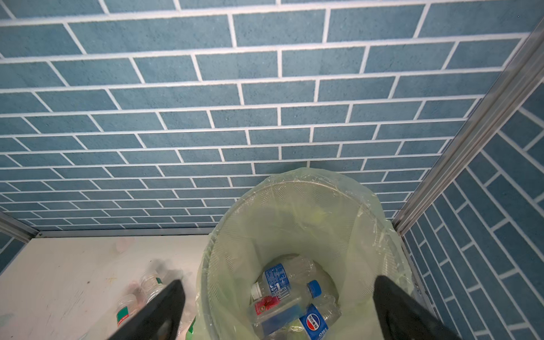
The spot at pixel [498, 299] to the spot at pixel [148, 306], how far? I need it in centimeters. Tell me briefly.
Estimated: 53.6 centimeters.
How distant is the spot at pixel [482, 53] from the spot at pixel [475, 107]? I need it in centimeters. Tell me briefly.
Roughly 9.7 centimeters in a straight line.
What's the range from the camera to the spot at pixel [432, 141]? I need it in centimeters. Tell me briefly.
The camera is 39.5 centimeters from the spot at pixel [432, 141].
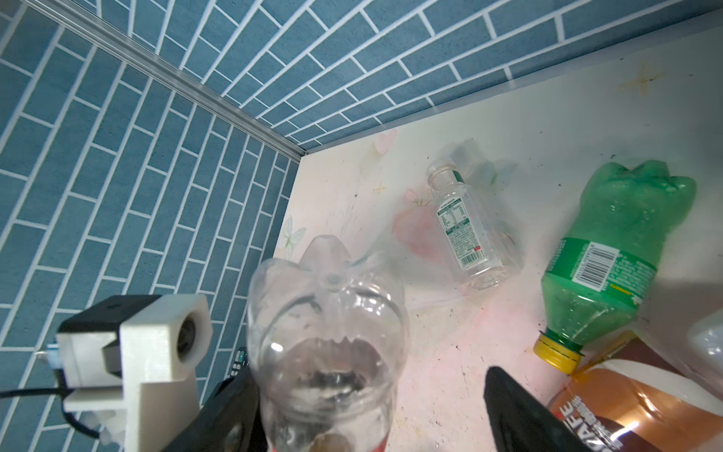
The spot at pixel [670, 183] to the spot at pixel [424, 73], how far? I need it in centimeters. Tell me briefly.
Estimated: 31.6 centimeters.
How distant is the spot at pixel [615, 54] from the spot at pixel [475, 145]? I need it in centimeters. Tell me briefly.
Roughly 15.8 centimeters in a straight line.
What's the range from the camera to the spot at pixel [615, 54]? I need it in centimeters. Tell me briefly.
The camera is 27.6 centimeters from the spot at pixel [615, 54].
